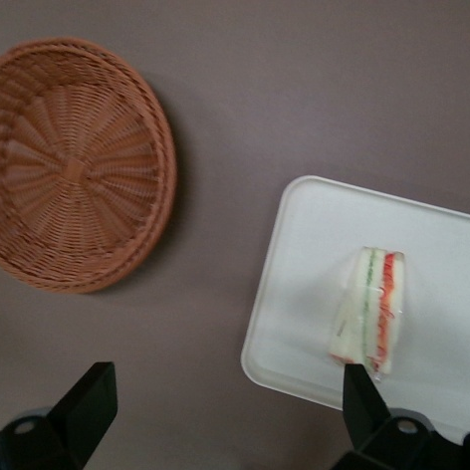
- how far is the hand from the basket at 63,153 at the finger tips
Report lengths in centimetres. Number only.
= 43.8
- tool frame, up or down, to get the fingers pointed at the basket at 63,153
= up
